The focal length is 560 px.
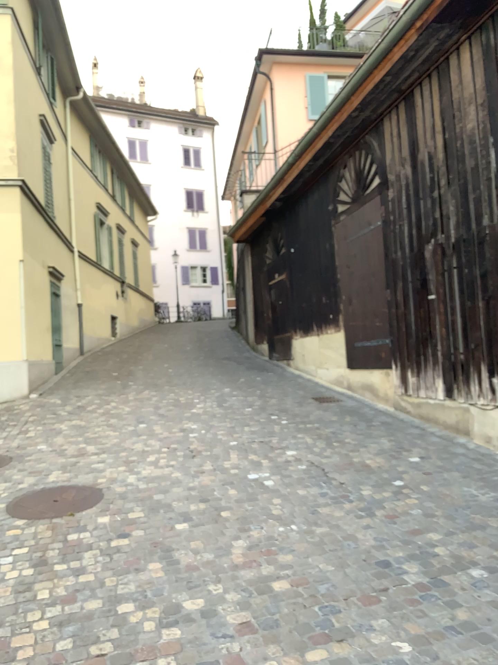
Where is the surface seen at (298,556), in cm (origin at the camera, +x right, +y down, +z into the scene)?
(29, 135, 335)

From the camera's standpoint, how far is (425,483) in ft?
15.1

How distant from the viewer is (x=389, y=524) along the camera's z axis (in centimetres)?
377

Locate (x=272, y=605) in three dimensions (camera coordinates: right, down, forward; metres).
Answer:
(0.11, 1.39, 2.83)

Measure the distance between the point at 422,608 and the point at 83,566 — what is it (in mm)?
1926

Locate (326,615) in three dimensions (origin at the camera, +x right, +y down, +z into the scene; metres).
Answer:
(0.37, 1.38, 2.72)

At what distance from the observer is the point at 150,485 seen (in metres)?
4.77

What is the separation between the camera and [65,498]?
4488 millimetres

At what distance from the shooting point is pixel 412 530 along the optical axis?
3.68 m

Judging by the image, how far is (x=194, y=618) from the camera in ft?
9.02

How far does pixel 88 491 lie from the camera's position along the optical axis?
4.66m

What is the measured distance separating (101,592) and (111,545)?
22.8 inches

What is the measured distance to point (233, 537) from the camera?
12.0 ft

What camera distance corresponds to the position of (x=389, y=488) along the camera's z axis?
4496mm
